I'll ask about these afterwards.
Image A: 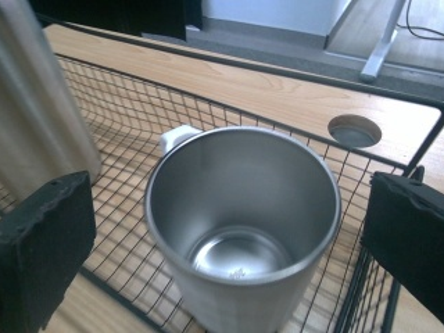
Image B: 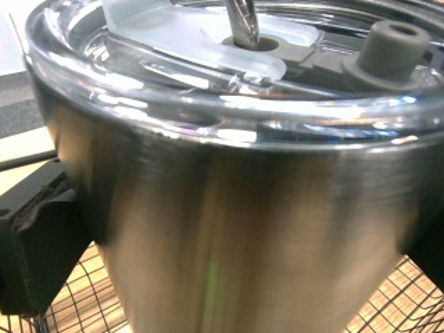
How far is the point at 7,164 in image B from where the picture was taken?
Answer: The point at 7,164 in image B has a depth from the camera of 111mm.
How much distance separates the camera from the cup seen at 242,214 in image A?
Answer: The camera is separated from the cup seen at 242,214 in image A by 215mm.
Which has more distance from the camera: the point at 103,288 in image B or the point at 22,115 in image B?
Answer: Depth comparison of the point at 22,115 in image B and the point at 103,288 in image B: the farther is the point at 22,115 in image B.
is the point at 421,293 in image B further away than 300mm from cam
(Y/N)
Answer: N.
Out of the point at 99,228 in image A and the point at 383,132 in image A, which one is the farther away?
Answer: Of the point at 99,228 in image A and the point at 383,132 in image A, the one with the larger depth is the point at 383,132 in image A.
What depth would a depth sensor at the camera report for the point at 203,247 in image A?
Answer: The picture puts the point at 203,247 in image A at a depth of 222mm.
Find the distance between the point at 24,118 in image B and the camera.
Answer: The point at 24,118 in image B lies at roughly 1296mm from the camera.
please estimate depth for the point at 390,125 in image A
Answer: The depth of the point at 390,125 in image A is 314mm.
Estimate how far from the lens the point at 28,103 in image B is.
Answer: The depth of the point at 28,103 in image B is 1376mm.
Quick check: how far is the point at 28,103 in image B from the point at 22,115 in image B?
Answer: The real-world distance between the point at 28,103 in image B and the point at 22,115 in image B is approximately 97mm.
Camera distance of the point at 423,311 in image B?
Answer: The estimated depth of the point at 423,311 in image B from the camera is 205mm.
